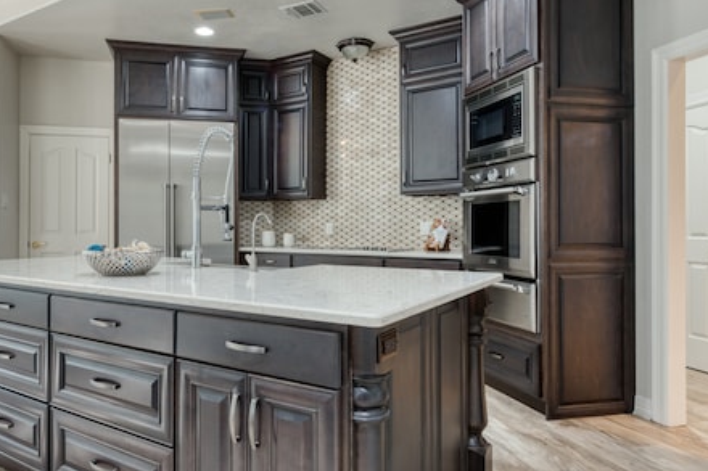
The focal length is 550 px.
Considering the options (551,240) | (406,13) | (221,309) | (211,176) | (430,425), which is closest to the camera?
(221,309)

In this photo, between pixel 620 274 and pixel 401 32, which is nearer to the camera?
pixel 620 274

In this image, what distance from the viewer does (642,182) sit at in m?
3.19

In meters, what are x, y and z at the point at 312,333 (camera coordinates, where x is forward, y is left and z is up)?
(1.38, 0.11, -0.25)

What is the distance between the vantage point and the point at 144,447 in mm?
1704

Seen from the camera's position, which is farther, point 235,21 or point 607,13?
point 235,21

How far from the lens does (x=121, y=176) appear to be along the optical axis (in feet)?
15.7

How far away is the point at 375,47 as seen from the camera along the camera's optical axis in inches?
199

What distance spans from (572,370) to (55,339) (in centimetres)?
263

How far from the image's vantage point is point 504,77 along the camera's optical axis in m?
3.42

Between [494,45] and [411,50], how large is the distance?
122 cm

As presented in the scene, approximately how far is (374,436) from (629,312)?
7.90 feet

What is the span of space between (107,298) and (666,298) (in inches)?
110

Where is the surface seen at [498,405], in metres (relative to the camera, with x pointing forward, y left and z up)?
(3.38, -0.85, -1.01)

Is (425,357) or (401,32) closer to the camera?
(425,357)

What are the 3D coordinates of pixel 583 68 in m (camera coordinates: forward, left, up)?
(3.18, -1.27, 0.94)

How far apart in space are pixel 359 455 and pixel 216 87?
170 inches

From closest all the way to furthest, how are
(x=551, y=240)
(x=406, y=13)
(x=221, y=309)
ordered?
(x=221, y=309) < (x=551, y=240) < (x=406, y=13)

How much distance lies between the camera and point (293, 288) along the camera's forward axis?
1741 mm

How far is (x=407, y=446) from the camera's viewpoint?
1611 millimetres

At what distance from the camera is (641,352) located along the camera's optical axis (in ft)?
10.5

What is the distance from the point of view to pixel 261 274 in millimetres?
2233

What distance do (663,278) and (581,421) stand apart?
884 millimetres
